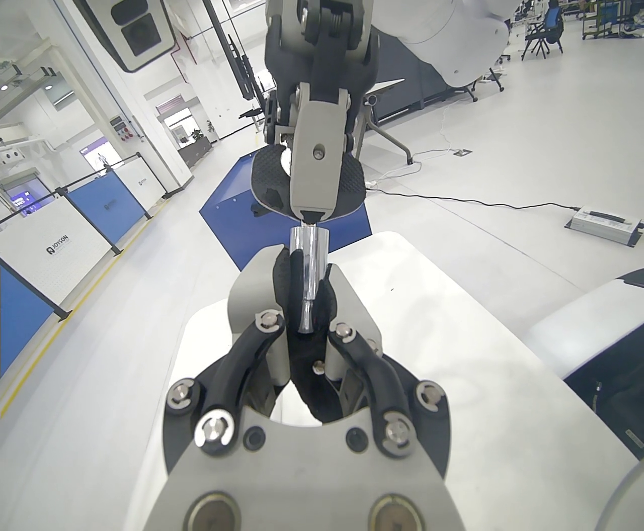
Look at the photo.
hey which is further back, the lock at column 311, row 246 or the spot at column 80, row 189 spot at column 80, row 189
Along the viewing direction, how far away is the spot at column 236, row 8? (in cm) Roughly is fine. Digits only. 437
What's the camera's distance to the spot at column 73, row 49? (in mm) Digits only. 3348
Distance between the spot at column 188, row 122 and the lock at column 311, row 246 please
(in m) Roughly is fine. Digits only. 7.45
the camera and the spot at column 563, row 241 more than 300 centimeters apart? no
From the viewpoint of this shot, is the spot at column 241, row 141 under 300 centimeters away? no
